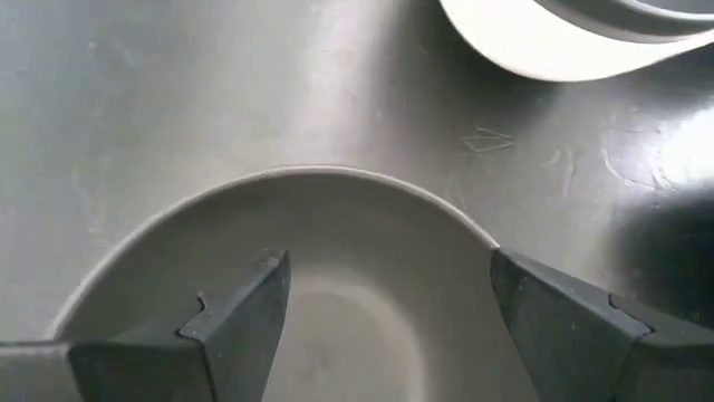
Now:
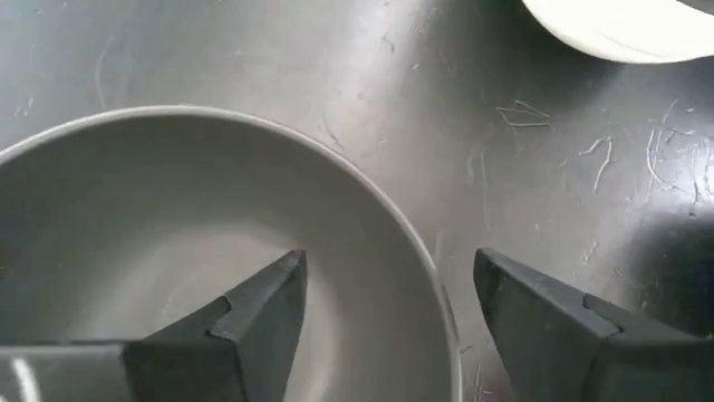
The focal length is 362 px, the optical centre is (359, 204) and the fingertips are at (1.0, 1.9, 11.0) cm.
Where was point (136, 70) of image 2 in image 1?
[112, 165]
